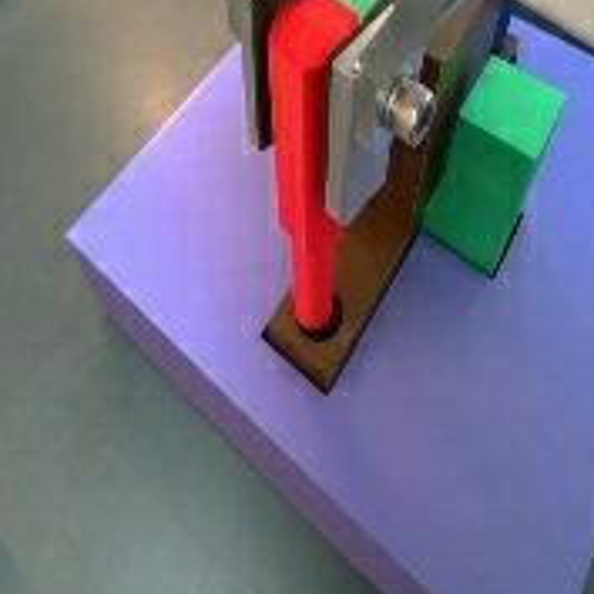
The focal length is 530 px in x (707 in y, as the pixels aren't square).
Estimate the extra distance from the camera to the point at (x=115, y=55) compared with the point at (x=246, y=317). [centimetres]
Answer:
14.4 centimeters.
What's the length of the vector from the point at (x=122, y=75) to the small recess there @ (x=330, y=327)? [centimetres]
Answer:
23.5 centimeters.
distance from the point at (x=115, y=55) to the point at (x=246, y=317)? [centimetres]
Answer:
22.6 centimeters.
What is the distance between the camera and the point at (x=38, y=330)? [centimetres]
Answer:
27.9 centimeters.
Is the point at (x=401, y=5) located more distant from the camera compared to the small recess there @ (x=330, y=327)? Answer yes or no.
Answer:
No.
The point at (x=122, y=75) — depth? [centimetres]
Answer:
35.6 centimeters.
